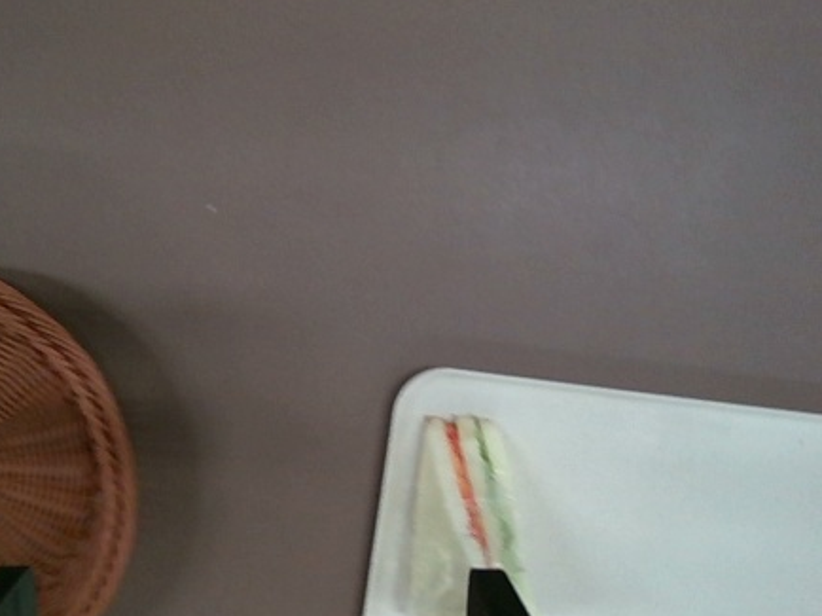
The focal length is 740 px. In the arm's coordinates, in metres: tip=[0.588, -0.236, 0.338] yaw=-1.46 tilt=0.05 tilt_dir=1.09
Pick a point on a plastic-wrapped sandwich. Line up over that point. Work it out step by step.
Plastic-wrapped sandwich: pixel (464, 531)
Where the gripper would land: (310, 348)
Error right in the image ≈ 0.106 m
Error up in the image ≈ -0.132 m
Image right, in the arm's axes = (cos(yaw), sin(yaw)) = (cos(-1.46), sin(-1.46)) = (0.111, -0.994)
Image up, in the arm's axes = (-sin(yaw), cos(yaw)) = (0.994, 0.111)
Move = error right × image right + error up × image up = 0.106 × (0.111, -0.994) + (-0.132) × (0.994, 0.111) = (-0.119, -0.120) m
Goal = tip + move = (0.588, -0.236) + (-0.119, -0.120) = (0.469, -0.356) m
Distance to move = √((-0.119)² + (-0.120)²) = 0.169 m
Lined up before moving (within 0.02 m)? 0.169 ≥ 0.02, so no
